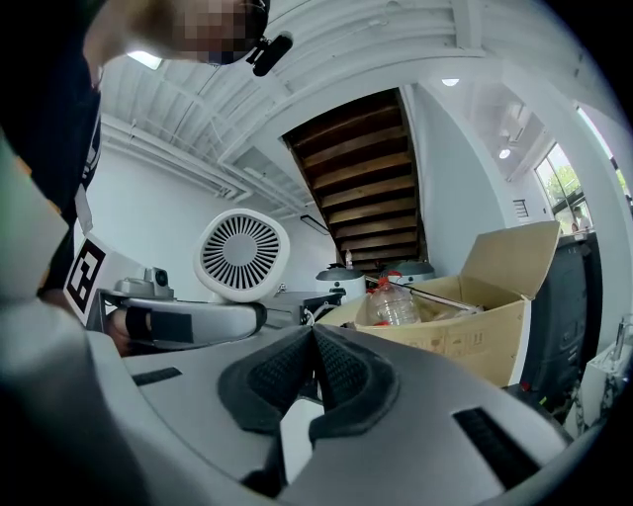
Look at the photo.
Along the camera's viewing axis, the spot at pixel (340, 203) is 1.85 meters out.
Straight-line distance, the spot at pixel (350, 257) to the spot at pixel (340, 203): 0.73 meters.
From the viewpoint of this photo, the spot at pixel (350, 257) is 1.60 meters away.
The segment joining the spot at pixel (395, 123) and the spot at pixel (322, 133) has a length of 0.74 meters.
The camera is separated from the spot at pixel (355, 148) by 1.33 meters.
